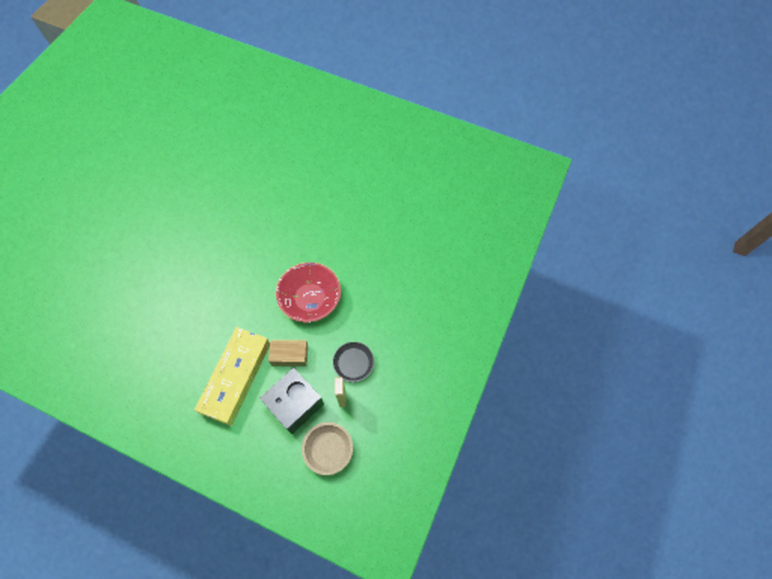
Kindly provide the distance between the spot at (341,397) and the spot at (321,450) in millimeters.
103 millimeters
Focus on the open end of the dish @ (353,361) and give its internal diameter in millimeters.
68 millimeters
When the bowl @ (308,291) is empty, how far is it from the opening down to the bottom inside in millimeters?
27 millimeters
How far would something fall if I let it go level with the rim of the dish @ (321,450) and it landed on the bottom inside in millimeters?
19 millimeters
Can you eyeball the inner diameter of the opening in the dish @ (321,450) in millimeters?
71 millimeters
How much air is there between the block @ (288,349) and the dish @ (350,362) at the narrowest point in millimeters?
44 millimeters
